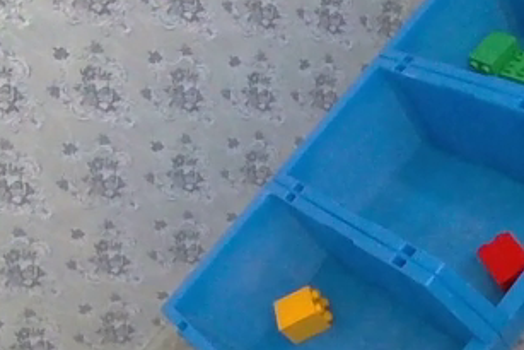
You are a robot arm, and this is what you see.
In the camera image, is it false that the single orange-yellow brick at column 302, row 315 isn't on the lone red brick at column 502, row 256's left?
yes
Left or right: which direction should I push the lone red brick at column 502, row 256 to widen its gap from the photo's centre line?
right
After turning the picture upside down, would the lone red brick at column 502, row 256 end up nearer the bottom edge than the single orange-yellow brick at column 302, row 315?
yes
